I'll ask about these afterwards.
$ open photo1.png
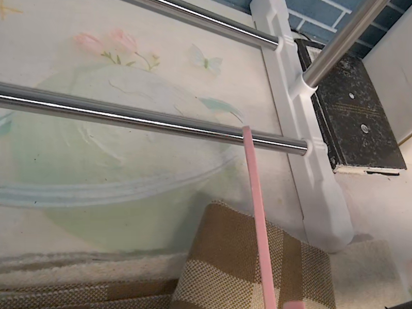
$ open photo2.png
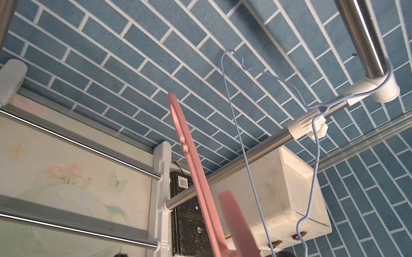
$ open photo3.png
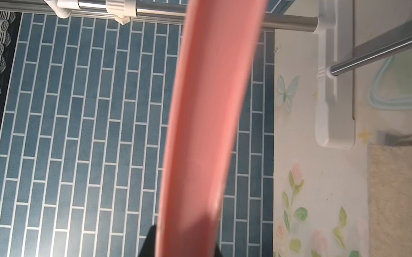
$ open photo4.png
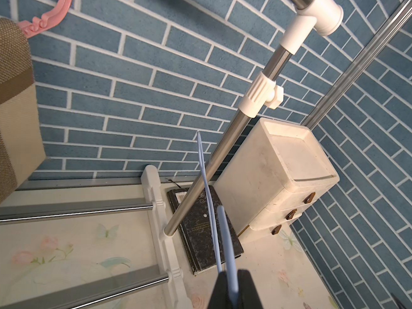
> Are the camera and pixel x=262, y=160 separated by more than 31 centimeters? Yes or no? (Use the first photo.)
Yes.
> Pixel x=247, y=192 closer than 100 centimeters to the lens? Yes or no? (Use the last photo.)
Yes.
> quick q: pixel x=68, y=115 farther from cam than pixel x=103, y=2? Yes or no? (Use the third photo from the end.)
Yes.
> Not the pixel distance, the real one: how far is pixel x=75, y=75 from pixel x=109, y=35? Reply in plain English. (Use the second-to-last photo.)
Measured in 3D, the distance from pixel x=75, y=75 to pixel x=109, y=35 is 16.0 centimeters.
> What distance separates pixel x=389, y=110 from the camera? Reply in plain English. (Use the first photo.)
The camera sees pixel x=389, y=110 at a depth of 53.8 centimeters.
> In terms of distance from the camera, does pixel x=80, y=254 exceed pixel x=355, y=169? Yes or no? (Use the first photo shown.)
No.
